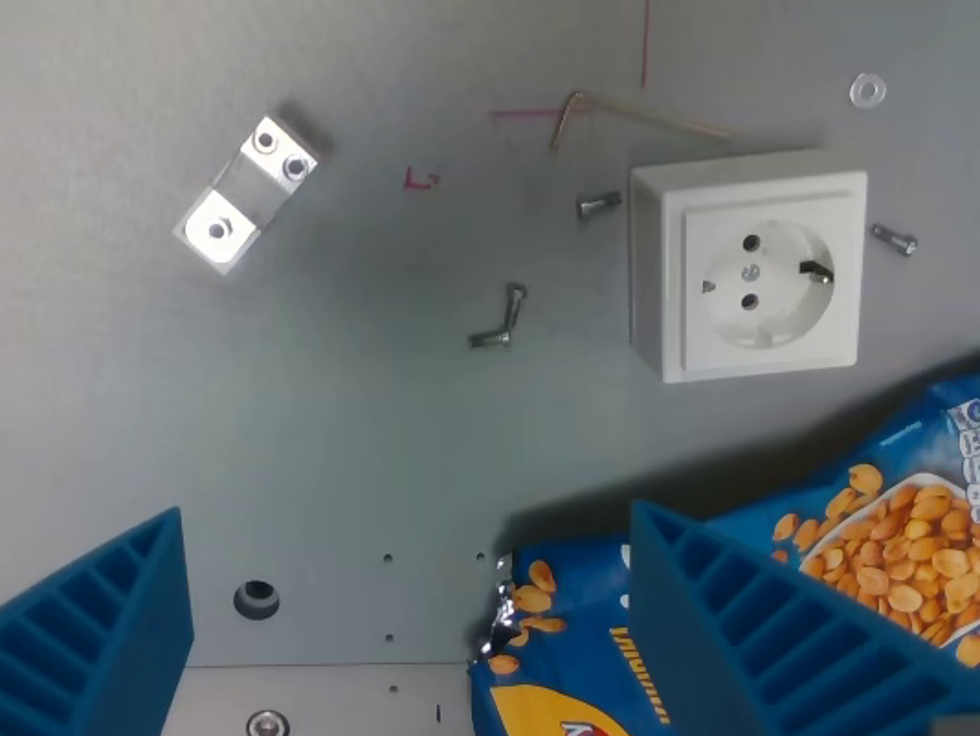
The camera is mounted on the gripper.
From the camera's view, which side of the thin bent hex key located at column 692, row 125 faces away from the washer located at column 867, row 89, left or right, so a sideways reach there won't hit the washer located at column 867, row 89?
left

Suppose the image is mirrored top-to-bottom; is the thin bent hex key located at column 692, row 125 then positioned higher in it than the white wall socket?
no

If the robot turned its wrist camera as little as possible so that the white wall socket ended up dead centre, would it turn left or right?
right

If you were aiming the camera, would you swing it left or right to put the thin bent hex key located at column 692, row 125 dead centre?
right

